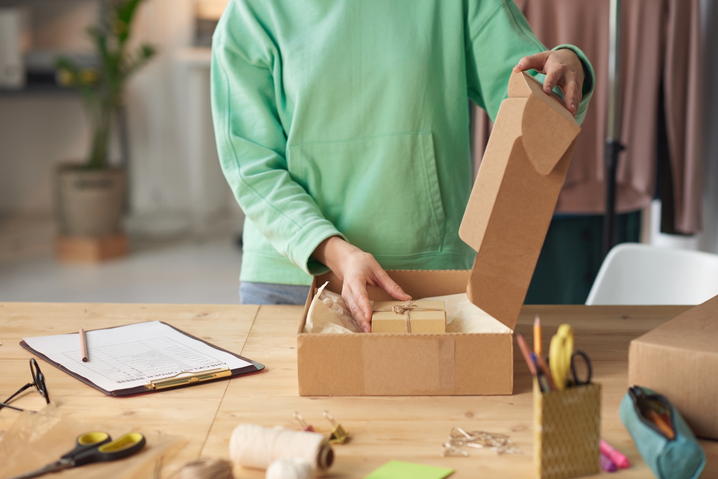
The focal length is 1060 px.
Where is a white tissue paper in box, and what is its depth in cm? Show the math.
Pixel: (344, 322)
Edge pixels: (309, 312), (511, 331)
Apparent size = sqrt((511 - 309)^2 + (331 - 312)^2) = 203 px
Physical size: about 26.2 cm
Distance = focal length * physical size / apparent size = 1060 * 26.2 / 203 = 136.8 cm
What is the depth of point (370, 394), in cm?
123.6
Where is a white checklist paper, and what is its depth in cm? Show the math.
Pixel: (133, 353)
Edge pixels: (27, 345), (251, 364)
Apparent size = sqrt((251 - 27)^2 + (364 - 345)^2) = 225 px
Physical size: about 29.1 cm
Distance = focal length * physical size / apparent size = 1060 * 29.1 / 225 = 137.1 cm
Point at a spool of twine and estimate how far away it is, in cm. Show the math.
Pixel: (278, 447)
Edge pixels: (229, 443), (333, 451)
Apparent size = sqrt((333 - 229)^2 + (451 - 443)^2) = 104 px
Physical size: about 10.6 cm
Distance = focal length * physical size / apparent size = 1060 * 10.6 / 104 = 108.0 cm
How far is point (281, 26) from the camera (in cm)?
153.6
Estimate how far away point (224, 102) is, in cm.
156.7
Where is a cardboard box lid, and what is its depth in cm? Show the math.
Pixel: (517, 195)
Edge pixels: (491, 314), (538, 83)
Apparent size = sqrt((538 - 491)^2 + (314 - 83)^2) = 236 px
Physical size: about 28.7 cm
Distance = focal length * physical size / apparent size = 1060 * 28.7 / 236 = 128.9 cm
